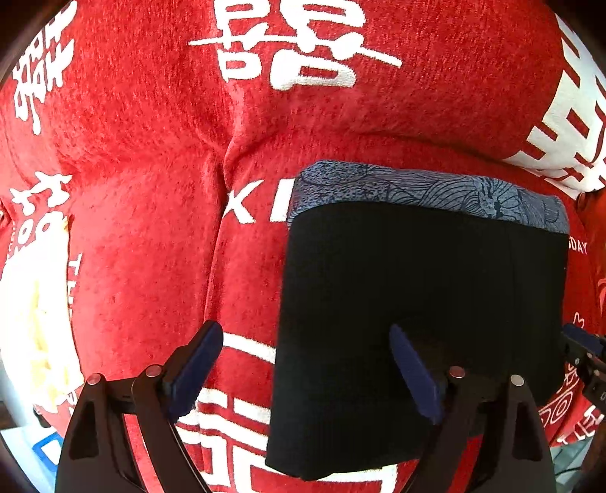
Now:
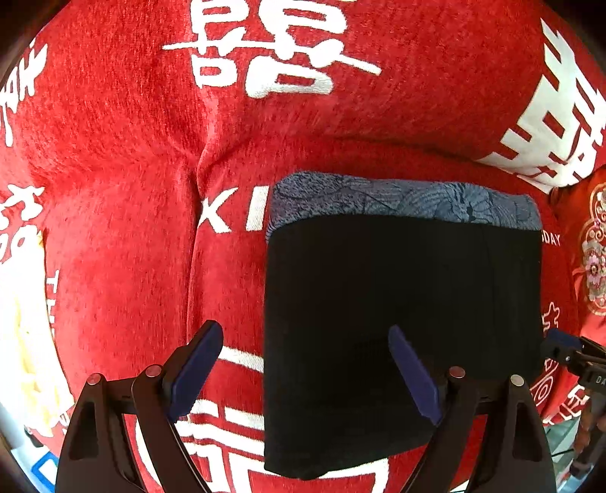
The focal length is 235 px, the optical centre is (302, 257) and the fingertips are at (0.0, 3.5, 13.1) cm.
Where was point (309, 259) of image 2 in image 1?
[329, 244]
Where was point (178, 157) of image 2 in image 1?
[206, 150]
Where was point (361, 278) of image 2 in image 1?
[380, 265]
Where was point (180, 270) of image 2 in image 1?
[201, 259]
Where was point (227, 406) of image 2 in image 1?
[237, 397]
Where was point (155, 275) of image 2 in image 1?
[176, 263]
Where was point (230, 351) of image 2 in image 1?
[245, 341]
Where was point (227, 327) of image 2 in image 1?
[245, 317]
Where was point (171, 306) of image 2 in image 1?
[191, 294]
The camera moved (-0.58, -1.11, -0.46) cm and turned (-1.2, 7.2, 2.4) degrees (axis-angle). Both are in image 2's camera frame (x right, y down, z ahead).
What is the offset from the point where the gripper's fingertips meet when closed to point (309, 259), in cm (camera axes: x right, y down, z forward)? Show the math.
Match in image 1: (329, 244)
Lens distortion: small
Without the rotation = (329, 244) rotated by (1.2, -7.2, -2.4) degrees = (299, 239)
Parallax in y = 239 - 259 = -20 px
Pixels from centre = 239 - 257 = -18 px
Depth = (focal length * move down - pixels from centre * move ahead) / parallax = (235 * (-1.11) - (-18) * (-0.46)) / (-20) = (-260.85 - 8.28) / (-20) = -269.13 / (-20) = 13.5 cm
Right of the camera = (x - centre x) * depth / focal length = (309 - 302) * 13.5 / 235 = 0.4 cm
Down from the camera = (y - centre y) * depth / focal length = (259 - 257) * 13.5 / 235 = 0.1 cm
Offset = (right, down, depth) - fingertips = (0.4, 0.1, 13.5) - (0.0, 3.5, 13.1) = (0.4, -3.4, 0.4) cm
Between the fingers? no
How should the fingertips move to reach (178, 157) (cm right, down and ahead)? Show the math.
Match in image 1: (206, 150)
Lens distortion: too large to triangulate
Depth by eye ≈ 22.6 cm
Right of the camera ≈ -14.3 cm
Down from the camera ≈ -11.4 cm
Offset = (right, down, depth) - fingertips = (-14.3, -11.4, 22.6) - (0.0, 3.5, 13.1) = (-14.3, -14.9, 9.5) cm
Between the fingers? no
